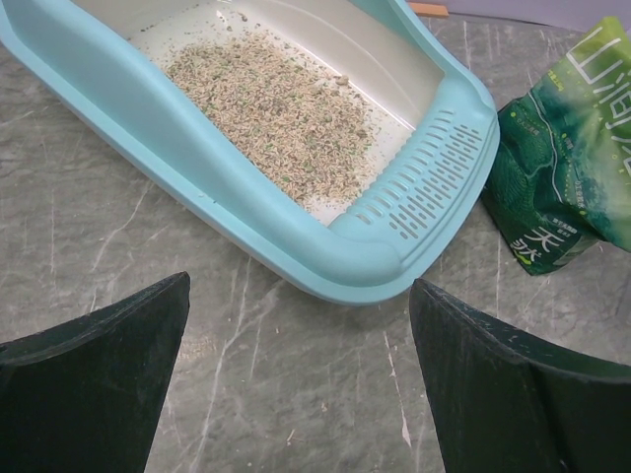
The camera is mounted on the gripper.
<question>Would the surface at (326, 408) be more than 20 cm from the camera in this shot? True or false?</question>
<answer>true</answer>
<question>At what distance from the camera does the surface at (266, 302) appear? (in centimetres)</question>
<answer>38.5 cm</answer>
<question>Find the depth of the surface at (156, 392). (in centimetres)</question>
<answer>11.9 cm</answer>
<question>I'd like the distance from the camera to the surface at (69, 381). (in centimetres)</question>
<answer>7.7 cm</answer>
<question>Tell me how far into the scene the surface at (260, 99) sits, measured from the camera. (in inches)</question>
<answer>18.3 in</answer>
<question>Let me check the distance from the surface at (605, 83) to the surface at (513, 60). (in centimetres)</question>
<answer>32.4 cm</answer>
